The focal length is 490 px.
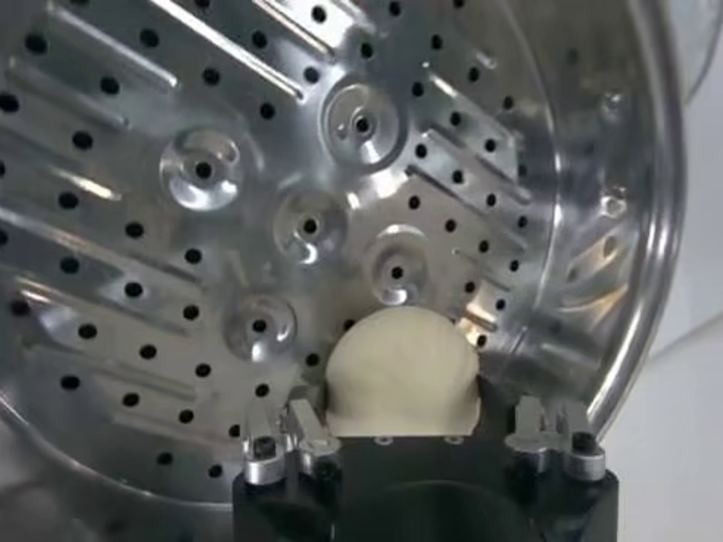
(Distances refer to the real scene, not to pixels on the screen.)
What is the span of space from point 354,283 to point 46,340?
12.7cm

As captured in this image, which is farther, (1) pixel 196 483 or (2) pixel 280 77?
(1) pixel 196 483

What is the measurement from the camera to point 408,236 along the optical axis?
0.780ft

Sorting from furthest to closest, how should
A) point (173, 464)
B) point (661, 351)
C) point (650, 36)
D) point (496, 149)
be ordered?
1. point (661, 351)
2. point (496, 149)
3. point (173, 464)
4. point (650, 36)

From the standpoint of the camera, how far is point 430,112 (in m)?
0.23

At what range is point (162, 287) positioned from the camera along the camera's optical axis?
0.21 meters

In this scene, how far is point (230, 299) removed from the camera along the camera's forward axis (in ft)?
0.71

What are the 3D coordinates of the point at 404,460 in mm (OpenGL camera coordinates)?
(13, -59, -150)

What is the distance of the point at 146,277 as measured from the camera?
203mm

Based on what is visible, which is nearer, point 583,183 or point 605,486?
point 605,486

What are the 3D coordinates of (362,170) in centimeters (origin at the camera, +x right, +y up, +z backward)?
(0.1, 4.6, -22.4)

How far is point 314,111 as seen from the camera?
0.696ft

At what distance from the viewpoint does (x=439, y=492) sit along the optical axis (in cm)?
13.2

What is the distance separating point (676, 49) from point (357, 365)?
0.616 ft

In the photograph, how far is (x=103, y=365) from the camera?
0.668ft

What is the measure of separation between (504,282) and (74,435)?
0.21 meters

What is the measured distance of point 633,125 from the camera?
0.21m

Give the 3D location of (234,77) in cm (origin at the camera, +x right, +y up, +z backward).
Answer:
(-5.1, 7.8, -19.9)

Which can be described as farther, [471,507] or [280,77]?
[280,77]

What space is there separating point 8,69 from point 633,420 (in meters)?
0.59

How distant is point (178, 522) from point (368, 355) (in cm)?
11.0

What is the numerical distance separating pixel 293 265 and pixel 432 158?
0.08 meters

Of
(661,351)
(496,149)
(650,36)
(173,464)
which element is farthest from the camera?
(661,351)
